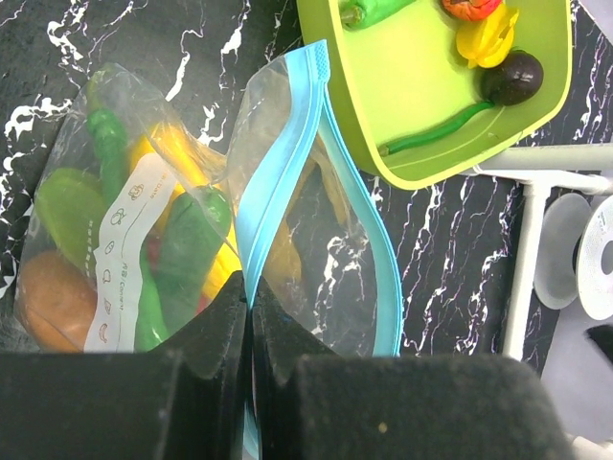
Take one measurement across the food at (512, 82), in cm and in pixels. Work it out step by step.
Physical span ≈ 5.5 cm
Opposite edges: (500, 64), (525, 100)
Span in the image = √((525 − 500)² + (100 − 64)²) = 44 px
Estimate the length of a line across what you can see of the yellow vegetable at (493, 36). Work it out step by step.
Physical span ≈ 6.9 cm
Opposite edges: (459, 54), (514, 27)
Span in the image = √((514 − 459)² + (54 − 27)²) = 61 px
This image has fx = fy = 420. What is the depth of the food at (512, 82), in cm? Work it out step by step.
Depth = focal length × physical span / span in the image = 420 × 5.5 / 44 = 52.5 cm
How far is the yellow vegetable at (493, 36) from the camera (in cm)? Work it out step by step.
Depth = focal length × physical span / span in the image = 420 × 6.9 / 61 = 47.5 cm
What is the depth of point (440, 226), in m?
0.544
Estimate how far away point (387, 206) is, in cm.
49.4
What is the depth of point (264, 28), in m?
0.392
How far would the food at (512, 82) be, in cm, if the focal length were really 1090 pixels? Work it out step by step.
Depth = focal length × physical span / span in the image = 1090 × 5.5 / 44 = 136.2 cm
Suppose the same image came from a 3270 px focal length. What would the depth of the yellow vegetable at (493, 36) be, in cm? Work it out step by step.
Depth = focal length × physical span / span in the image = 3270 × 6.9 / 61 = 369.9 cm
